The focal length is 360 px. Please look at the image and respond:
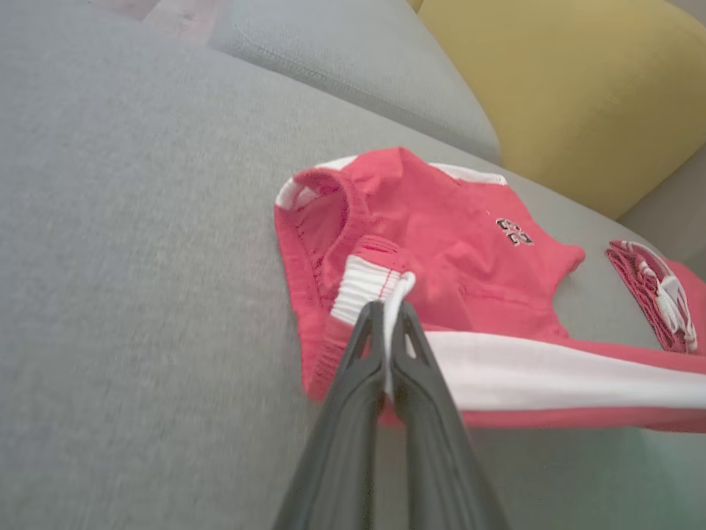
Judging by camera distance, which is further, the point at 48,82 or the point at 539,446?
the point at 48,82

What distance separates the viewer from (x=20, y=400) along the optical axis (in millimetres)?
140

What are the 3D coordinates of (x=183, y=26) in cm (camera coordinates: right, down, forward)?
(-56.0, -78.9, 124.7)

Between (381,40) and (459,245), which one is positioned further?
(381,40)

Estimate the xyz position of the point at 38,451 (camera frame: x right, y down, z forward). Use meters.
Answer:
(-0.116, 0.069, 0.134)

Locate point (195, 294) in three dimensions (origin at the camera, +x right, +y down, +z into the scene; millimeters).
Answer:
(-80, 15, 190)

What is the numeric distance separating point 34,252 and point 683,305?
0.556 m

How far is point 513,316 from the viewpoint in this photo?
0.827ft

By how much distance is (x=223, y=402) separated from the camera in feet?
0.546

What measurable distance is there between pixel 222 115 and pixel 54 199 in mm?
142

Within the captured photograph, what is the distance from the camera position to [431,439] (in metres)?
0.062

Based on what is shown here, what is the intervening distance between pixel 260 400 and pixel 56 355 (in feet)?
0.279

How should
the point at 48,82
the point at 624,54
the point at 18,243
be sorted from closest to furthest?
the point at 18,243 → the point at 48,82 → the point at 624,54

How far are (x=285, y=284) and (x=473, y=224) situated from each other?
171 millimetres

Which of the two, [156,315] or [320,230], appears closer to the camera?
[156,315]

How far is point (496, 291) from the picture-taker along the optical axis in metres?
0.264

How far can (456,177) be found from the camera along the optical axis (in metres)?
0.372

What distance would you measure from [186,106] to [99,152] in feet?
0.284

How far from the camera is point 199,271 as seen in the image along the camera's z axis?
0.652 feet

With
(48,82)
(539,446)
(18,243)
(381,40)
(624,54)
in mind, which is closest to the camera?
(18,243)

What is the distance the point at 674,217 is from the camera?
2.310ft

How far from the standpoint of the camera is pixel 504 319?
248mm

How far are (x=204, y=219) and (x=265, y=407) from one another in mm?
116
